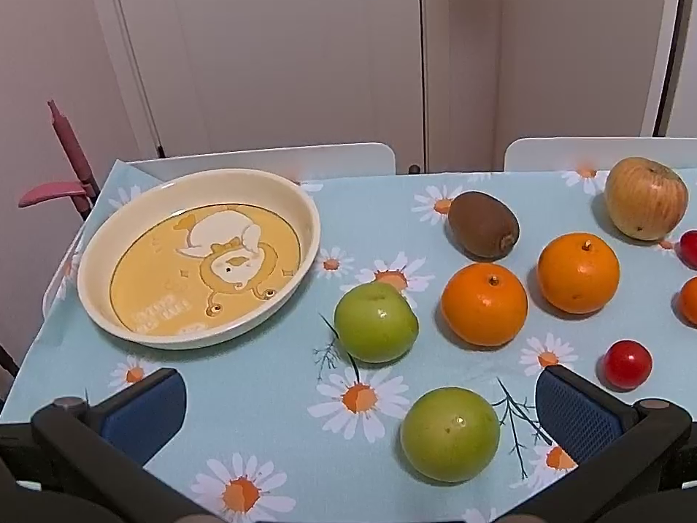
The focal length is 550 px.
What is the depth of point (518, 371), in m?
0.340
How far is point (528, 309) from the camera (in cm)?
34.9
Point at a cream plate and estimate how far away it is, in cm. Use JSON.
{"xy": [202, 256], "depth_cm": 44.0}
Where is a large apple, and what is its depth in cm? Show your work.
Pixel: (376, 325)
Edge pixels: (353, 288), (395, 359)
Apparent size = √((395 − 353)² + (359 − 288)²) = 82 px
True size ≈ 5.2 cm
Distance from the camera = focal length × true size / apparent size = 550 × 5.2 / 82 = 34.9 cm
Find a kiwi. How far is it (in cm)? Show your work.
Pixel: (482, 223)
Edge pixels: (452, 201), (512, 249)
Apparent size = √((512 − 452)² + (249 − 201)²) = 77 px
True size ≈ 6.1 cm
Distance from the camera = focal length × true size / apparent size = 550 × 6.1 / 77 = 43.6 cm
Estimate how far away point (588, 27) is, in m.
0.666
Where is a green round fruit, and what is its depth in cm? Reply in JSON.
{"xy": [449, 434], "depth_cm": 26.1}
